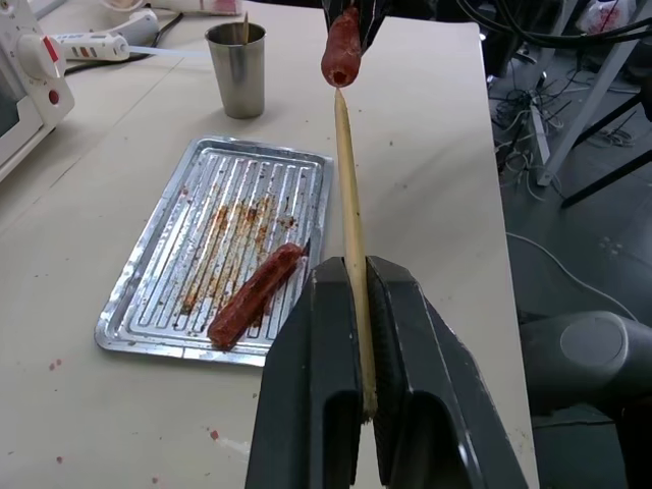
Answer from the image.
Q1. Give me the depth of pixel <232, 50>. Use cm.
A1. 39.1 centimeters

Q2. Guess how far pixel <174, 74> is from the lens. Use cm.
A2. 52.4 centimeters

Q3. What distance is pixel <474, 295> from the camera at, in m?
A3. 0.293 meters

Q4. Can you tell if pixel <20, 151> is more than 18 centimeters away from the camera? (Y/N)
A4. Y

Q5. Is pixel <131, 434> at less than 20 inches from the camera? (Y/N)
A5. Y

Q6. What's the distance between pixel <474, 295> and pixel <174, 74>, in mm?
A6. 467 millimeters

